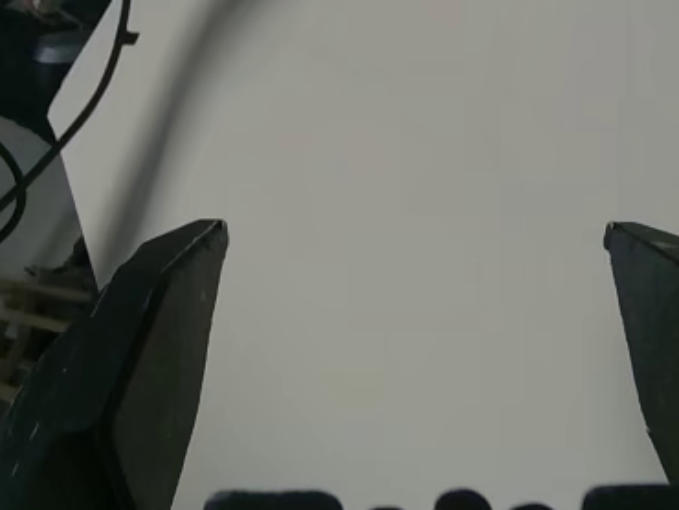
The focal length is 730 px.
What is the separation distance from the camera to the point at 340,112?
29.5 centimetres

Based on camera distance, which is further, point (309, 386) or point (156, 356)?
point (309, 386)

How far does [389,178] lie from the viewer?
255mm

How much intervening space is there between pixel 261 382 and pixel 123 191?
233mm

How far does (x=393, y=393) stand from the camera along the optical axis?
21.8 centimetres

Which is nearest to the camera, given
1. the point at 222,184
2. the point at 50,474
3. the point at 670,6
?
the point at 50,474

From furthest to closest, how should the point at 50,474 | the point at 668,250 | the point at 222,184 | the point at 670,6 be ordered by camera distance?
1. the point at 222,184
2. the point at 670,6
3. the point at 668,250
4. the point at 50,474

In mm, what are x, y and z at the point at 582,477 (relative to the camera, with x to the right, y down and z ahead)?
(54, 49, 166)

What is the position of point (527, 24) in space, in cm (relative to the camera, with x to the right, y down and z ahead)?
(6.1, -7.5, 22.9)

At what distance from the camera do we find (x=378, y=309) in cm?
23.6

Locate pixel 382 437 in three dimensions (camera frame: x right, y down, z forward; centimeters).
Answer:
(1.2, 5.3, 21.6)

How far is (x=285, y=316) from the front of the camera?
27.4 cm

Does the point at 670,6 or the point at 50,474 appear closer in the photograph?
the point at 50,474

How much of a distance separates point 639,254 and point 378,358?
0.420 ft

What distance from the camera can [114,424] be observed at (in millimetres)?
78

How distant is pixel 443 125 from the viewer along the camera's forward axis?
24.3cm

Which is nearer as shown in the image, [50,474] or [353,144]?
[50,474]

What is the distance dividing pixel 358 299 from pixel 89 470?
17.0 cm

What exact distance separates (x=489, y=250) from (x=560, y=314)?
3.2cm

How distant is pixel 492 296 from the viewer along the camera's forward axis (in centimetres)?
20.3

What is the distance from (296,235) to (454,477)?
12.5 cm

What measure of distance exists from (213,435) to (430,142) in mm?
138

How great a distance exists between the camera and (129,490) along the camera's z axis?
0.082 meters
